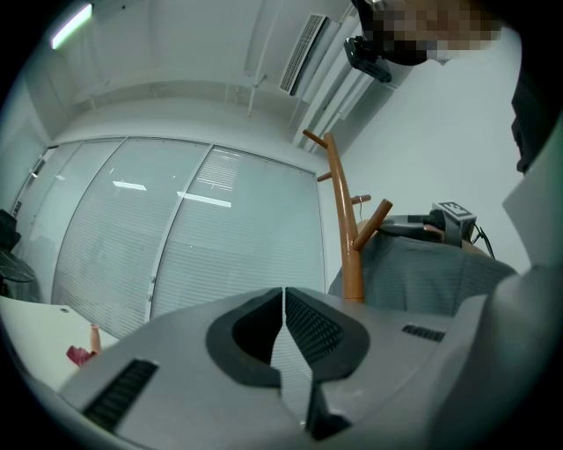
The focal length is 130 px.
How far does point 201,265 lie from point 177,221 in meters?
0.276

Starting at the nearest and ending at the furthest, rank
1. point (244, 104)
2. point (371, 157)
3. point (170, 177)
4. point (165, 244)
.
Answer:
point (165, 244) → point (170, 177) → point (371, 157) → point (244, 104)

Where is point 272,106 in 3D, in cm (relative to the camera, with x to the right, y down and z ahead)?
(-11.6, -137.3, 125.2)

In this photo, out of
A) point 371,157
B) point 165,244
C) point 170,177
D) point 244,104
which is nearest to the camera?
point 165,244

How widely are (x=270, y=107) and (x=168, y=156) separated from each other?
124.0cm

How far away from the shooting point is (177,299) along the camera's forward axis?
0.484m

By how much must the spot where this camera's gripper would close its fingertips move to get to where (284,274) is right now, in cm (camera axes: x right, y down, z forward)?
(0.6, 24.0, 62.5)

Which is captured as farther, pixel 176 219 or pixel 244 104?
pixel 244 104

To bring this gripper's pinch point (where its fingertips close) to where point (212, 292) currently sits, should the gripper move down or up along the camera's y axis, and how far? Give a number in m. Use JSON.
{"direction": "down", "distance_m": 0.282}

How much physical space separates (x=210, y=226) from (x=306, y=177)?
844 mm

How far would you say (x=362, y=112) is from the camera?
910mm

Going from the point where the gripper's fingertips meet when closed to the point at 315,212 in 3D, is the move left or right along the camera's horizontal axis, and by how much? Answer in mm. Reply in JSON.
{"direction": "right", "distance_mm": 246}

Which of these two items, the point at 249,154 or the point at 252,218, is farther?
the point at 249,154

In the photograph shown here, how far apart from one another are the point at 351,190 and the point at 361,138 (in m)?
0.487

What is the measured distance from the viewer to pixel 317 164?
4.002 ft

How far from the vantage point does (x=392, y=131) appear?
64.1cm

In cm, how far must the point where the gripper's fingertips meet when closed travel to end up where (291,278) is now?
68.7

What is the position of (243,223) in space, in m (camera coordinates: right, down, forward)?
(-0.226, -0.001, 0.754)

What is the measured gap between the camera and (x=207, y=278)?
57.9 centimetres

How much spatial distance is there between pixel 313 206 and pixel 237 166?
640 mm

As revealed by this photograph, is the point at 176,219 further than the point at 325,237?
No

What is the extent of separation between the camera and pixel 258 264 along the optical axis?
27.68 inches

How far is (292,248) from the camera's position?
81.6 centimetres

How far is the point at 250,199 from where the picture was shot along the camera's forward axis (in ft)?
2.715

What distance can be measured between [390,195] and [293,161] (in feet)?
2.661

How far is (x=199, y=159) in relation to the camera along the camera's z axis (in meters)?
0.795

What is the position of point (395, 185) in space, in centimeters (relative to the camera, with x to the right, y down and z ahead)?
(68.3, -23.5, 64.2)
